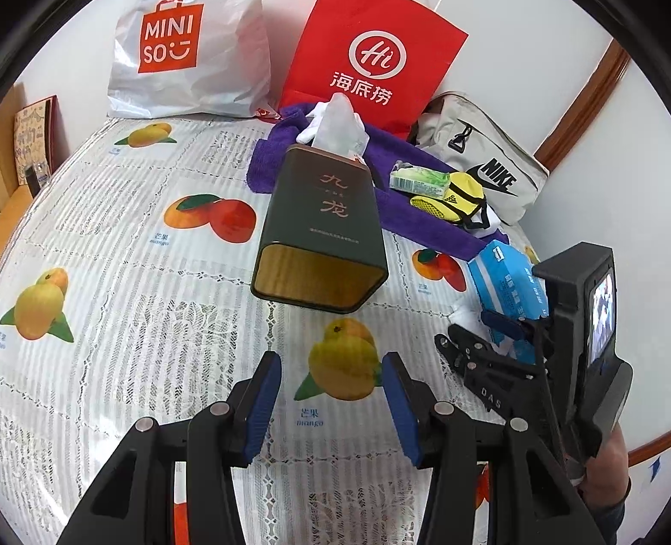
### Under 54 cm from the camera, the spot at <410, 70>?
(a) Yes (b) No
a

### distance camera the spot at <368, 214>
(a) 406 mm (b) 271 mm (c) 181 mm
c

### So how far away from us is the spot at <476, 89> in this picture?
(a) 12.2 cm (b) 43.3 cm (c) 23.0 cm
b

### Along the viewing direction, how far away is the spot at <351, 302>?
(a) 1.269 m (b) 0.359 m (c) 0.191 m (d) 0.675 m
c

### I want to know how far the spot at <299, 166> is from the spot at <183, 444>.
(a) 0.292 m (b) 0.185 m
b

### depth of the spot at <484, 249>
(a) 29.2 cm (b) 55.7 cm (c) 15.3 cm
a

